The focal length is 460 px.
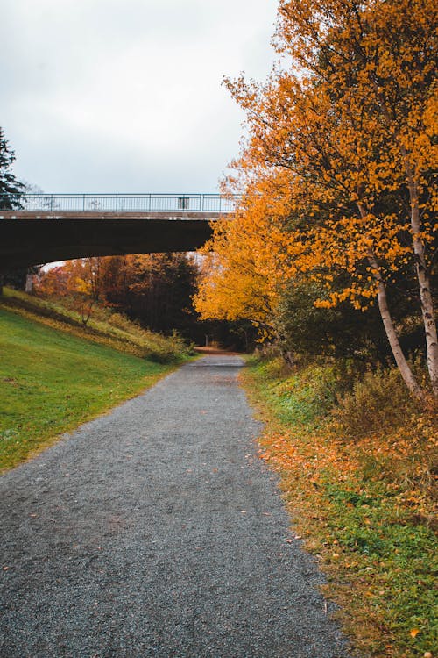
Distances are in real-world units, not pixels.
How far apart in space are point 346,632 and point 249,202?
903 centimetres

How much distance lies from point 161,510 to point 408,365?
5.86m

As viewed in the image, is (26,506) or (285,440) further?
(285,440)

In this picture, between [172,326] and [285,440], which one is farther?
[172,326]

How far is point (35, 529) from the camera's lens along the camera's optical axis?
469 cm

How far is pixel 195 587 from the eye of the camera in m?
3.61

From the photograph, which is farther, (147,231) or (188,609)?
(147,231)

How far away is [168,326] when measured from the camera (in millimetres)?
52438

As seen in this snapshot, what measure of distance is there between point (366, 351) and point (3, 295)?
31.1 m

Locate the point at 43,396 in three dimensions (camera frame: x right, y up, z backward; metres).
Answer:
(-4.78, -1.82, -12.58)

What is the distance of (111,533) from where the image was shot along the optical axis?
4578 mm

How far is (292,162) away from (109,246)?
25095mm

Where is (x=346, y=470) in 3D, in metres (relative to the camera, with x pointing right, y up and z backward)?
(1.76, -1.96, -6.40)

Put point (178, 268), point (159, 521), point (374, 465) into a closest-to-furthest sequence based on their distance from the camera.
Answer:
point (159, 521) < point (374, 465) < point (178, 268)

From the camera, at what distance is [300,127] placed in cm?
823

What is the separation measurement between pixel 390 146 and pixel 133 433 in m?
7.07

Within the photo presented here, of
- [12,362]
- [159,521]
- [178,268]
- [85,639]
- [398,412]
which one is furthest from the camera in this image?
[178,268]

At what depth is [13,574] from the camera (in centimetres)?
380

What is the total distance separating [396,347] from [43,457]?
6.28m

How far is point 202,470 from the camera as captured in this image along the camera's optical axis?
677 cm

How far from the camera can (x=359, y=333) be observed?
33.3 ft

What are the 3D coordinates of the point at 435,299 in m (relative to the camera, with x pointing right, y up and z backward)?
(4.40, 0.60, -9.38)

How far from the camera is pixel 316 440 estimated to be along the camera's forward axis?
816 centimetres
